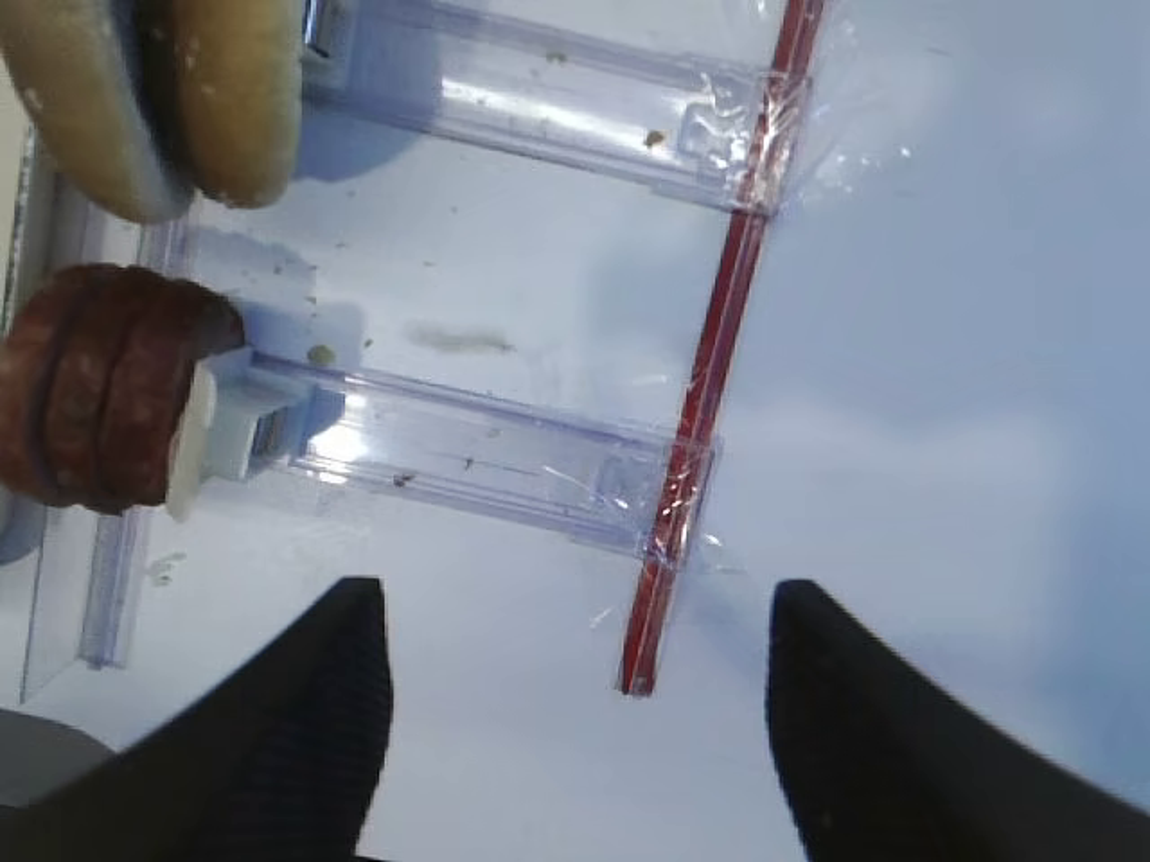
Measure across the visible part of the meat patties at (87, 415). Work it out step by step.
Physical size ≈ 6.4 cm
Edges: (45, 503), (156, 273)
Size in the image = sqrt((156 - 45)^2 + (503 - 273)^2) = 255 px
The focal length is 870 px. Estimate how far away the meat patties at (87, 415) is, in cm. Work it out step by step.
Depth = focal length * physical size / size in the image = 870 * 6.4 / 255 = 21.8 cm
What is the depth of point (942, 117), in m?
0.25
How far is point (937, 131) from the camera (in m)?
0.25
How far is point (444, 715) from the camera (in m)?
0.28
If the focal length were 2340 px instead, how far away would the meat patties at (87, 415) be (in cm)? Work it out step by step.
Depth = focal length * physical size / size in the image = 2340 * 6.4 / 255 = 58.7 cm
